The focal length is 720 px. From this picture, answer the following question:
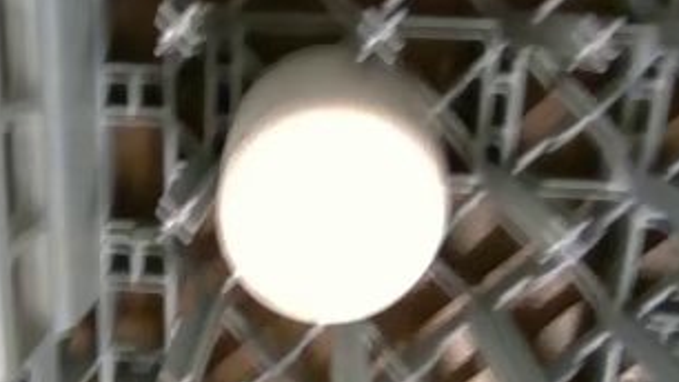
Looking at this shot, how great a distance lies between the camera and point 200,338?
28.5 centimetres

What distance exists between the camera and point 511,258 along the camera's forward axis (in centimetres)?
29.5

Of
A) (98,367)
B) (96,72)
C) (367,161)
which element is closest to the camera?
(367,161)

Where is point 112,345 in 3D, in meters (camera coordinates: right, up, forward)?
(-0.096, -0.065, 0.292)

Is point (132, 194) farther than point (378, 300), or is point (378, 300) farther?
point (132, 194)

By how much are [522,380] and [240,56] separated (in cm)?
16.4

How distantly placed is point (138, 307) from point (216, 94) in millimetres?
99

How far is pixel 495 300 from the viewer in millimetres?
294

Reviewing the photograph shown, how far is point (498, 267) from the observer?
0.970 ft

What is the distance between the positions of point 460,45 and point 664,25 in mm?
69

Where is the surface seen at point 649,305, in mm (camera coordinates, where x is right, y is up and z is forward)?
(116, -44, 291)

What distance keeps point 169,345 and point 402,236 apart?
143 millimetres

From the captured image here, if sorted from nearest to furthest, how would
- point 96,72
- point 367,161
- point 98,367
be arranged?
1. point 367,161
2. point 96,72
3. point 98,367

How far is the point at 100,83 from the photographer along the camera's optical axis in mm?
260

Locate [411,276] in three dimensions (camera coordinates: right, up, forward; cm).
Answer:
(1.8, -2.2, 19.1)

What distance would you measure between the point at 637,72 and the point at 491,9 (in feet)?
0.182

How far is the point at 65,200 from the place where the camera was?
234 mm

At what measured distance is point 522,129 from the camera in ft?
0.918

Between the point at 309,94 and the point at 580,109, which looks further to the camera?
the point at 580,109

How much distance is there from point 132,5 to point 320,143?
0.125m

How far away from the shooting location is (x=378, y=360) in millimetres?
303

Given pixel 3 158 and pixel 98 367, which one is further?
pixel 98 367

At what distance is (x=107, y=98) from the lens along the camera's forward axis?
10.47 inches
